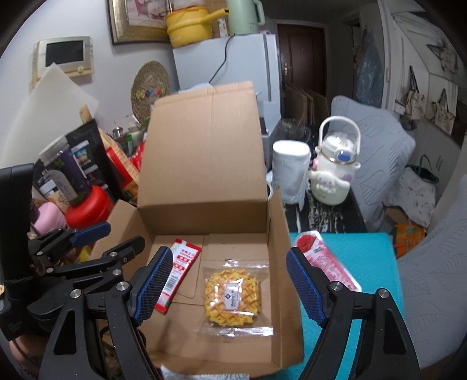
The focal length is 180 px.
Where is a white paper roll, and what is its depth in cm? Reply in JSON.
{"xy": [291, 156], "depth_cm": 32.0}
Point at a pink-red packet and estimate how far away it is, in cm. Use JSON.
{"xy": [310, 242], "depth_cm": 28.8}
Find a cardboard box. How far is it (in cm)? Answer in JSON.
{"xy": [203, 182], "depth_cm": 28.7}
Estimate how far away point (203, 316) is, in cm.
23.0
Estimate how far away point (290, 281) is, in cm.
15.4
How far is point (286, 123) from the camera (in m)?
0.513
